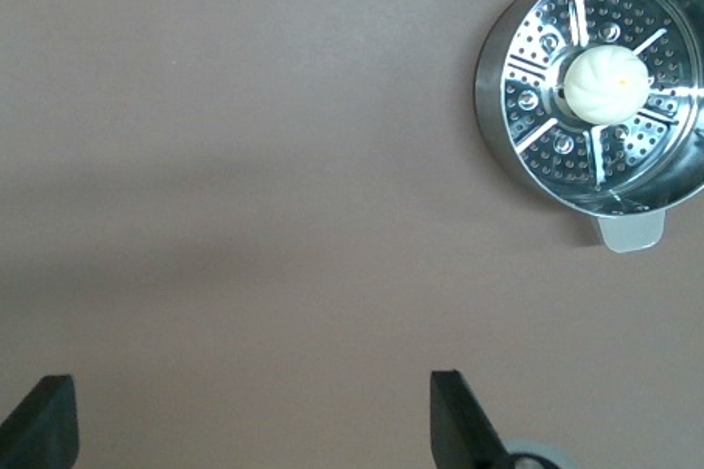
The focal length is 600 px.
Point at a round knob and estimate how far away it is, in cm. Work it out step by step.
Pixel: (608, 86)
Edges: (578, 57), (635, 114)
Apparent size = √((635 - 578)² + (114 - 57)²) = 81 px
Physical size ≈ 7.6 cm
Depth = focal length × physical size / apparent size = 600 × 7.6 / 81 = 56.3 cm
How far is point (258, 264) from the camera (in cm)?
62.2
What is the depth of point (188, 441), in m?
0.65
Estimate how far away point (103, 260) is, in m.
0.62
